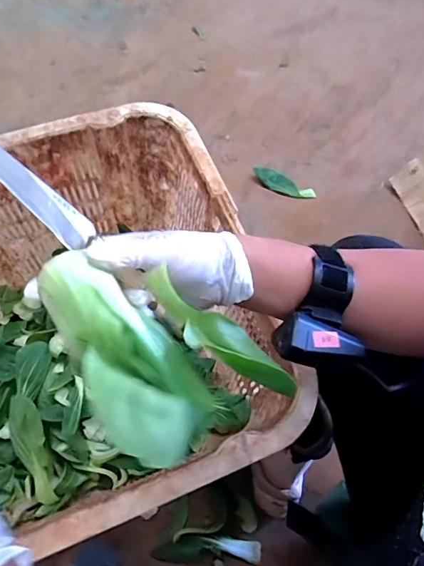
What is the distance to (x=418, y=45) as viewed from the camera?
121.8 centimetres

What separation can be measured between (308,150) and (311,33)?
407 millimetres

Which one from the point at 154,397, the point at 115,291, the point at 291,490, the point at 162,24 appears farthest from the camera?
the point at 162,24

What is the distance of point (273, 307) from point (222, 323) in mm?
51

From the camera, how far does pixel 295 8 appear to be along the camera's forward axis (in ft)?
4.000

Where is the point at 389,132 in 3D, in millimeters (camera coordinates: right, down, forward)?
(450, -380, 1101)

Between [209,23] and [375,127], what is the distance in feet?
1.791

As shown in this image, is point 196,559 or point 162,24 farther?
point 162,24

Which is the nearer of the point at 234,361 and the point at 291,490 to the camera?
the point at 234,361

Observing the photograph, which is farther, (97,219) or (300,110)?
(300,110)

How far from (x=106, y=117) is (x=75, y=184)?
11.5 cm

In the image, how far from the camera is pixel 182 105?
1.062 meters

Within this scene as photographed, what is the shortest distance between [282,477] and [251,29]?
112.4cm

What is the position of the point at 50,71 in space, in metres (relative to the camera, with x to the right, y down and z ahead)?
(-0.416, -0.538, 1.080)

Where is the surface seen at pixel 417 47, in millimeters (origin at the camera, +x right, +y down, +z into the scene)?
(569, -654, 1214)

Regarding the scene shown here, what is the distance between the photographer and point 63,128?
54.7cm

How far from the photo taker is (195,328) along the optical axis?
303 millimetres

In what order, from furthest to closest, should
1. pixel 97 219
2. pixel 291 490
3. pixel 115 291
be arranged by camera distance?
pixel 97 219
pixel 291 490
pixel 115 291

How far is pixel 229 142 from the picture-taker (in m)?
1.015

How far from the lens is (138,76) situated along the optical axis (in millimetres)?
1093

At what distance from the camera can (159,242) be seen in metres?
0.300

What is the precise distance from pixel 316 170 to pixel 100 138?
59.2cm

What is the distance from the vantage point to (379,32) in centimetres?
123.7
